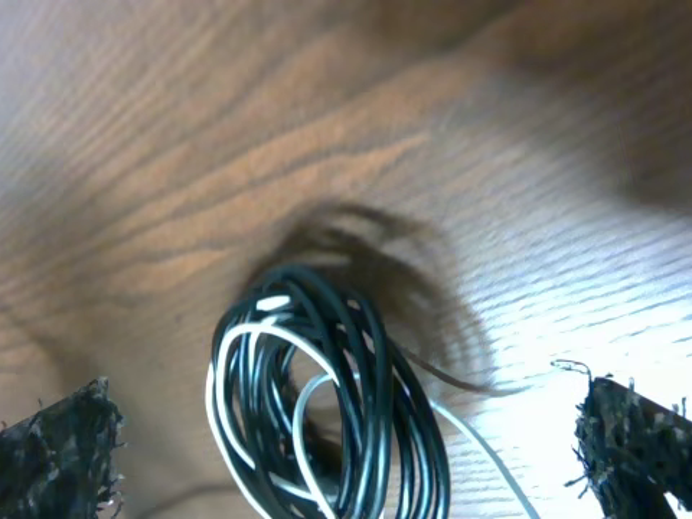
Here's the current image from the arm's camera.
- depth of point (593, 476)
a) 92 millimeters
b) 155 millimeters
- a) 92 millimeters
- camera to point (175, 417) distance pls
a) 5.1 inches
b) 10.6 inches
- b) 10.6 inches
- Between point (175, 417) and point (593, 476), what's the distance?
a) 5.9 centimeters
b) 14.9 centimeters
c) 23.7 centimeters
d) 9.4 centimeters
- c) 23.7 centimeters
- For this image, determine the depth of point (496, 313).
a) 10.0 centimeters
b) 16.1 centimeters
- b) 16.1 centimeters
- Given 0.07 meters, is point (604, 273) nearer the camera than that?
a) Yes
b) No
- b) No
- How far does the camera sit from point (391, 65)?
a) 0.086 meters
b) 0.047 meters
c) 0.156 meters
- c) 0.156 meters
